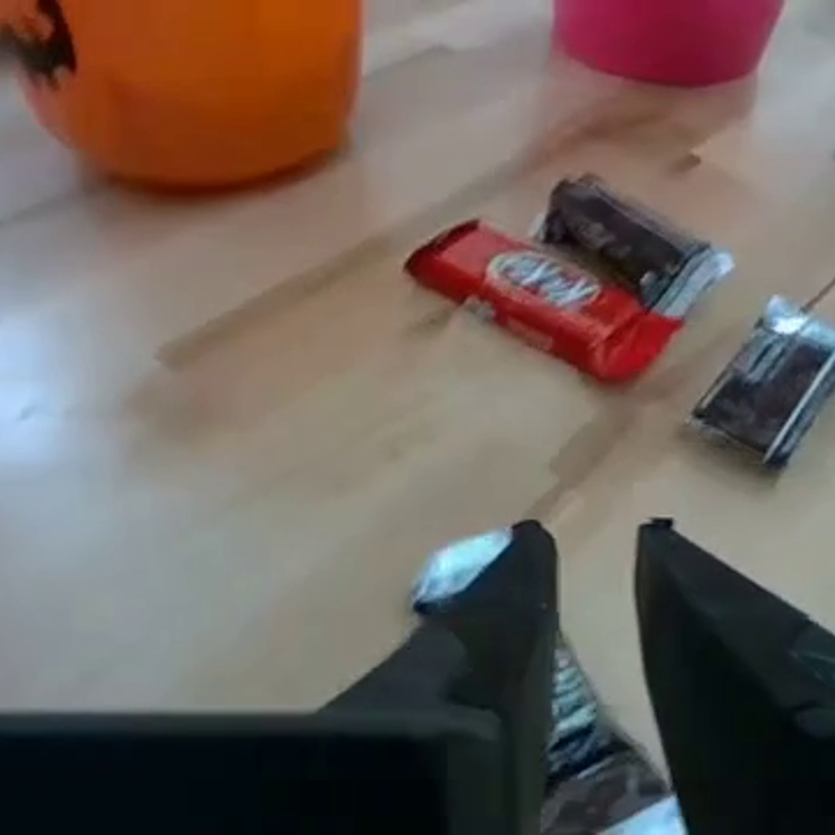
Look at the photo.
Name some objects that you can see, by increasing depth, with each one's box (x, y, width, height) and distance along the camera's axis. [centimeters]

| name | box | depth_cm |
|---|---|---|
| brown candy bar | [413, 529, 257, 306] | 14.2 |
| red candy bar | [406, 220, 276, 163] | 22.8 |
| brown candy bar | [536, 176, 197, 142] | 24.0 |

